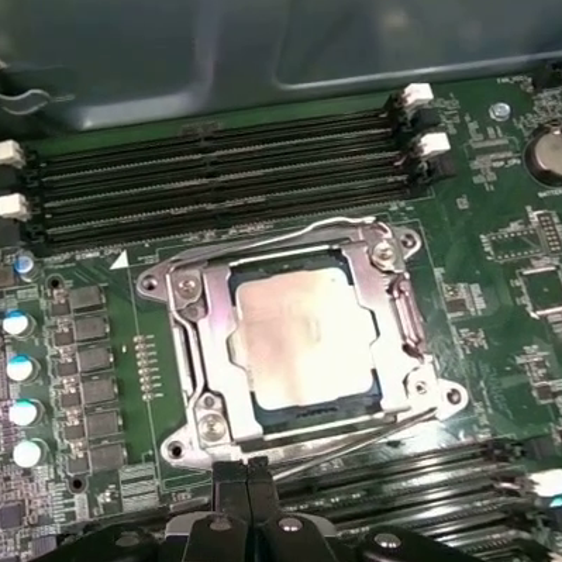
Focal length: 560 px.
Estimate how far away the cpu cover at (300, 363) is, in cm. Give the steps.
Physical size ≈ 7.5 cm
Edge pixels: (272, 236), (321, 456)
Size in pixels = √((321 - 272)² + (456 - 236)²) = 225 px
Distance from the camera = focal length × physical size / size in pixels = 560 × 7.5 / 225 = 18.7 cm
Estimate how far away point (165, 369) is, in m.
0.186
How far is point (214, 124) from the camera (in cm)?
21.1
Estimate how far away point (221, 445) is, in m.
0.177
